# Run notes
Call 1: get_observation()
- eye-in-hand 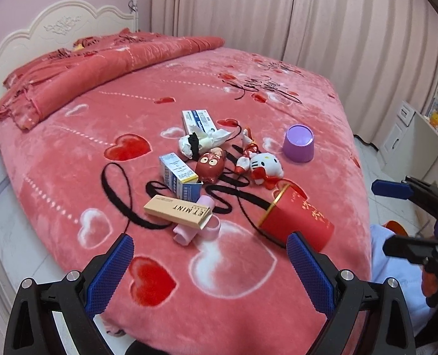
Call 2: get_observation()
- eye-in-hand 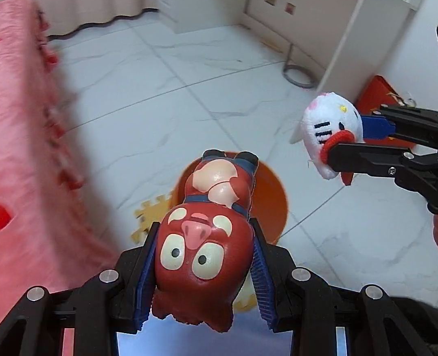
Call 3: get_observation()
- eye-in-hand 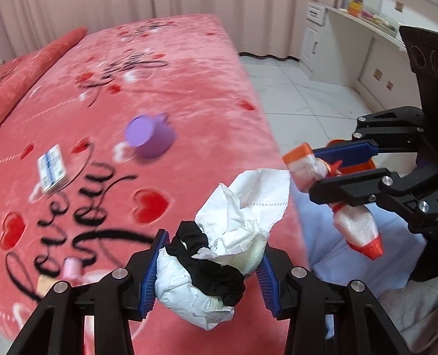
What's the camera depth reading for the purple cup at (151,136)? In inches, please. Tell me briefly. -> Somewhere near 11.2 inches.
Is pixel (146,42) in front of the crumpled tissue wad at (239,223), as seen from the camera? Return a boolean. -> false
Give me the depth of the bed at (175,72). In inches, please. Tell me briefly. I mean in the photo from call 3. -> About 19.9 inches.
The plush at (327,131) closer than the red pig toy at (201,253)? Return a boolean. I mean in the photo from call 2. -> false
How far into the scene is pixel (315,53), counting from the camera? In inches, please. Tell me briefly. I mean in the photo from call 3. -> About 53.1 inches from the camera.
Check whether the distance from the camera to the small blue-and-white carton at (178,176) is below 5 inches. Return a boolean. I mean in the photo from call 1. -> false
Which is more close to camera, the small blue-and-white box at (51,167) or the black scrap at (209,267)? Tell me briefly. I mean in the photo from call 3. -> Should be the black scrap.
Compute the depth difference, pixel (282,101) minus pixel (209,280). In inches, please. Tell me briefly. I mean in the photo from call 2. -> By about 42.6 inches.
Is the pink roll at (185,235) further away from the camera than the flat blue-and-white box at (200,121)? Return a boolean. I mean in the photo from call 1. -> false
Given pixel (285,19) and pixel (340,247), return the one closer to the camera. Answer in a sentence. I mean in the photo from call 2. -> Pixel (340,247) is in front.
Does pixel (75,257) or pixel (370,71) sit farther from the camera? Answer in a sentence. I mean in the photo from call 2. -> That would be pixel (370,71).
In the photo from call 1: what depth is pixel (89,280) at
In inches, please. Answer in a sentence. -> The camera is 2.4 inches from pixel (89,280).
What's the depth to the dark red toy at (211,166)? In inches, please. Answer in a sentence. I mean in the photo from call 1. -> That's 11.0 inches.
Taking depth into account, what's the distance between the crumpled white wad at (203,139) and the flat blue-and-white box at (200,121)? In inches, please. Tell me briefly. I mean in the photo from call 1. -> 3.5 inches or so.
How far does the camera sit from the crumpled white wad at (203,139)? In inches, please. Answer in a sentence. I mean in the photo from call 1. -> The depth is 12.5 inches.
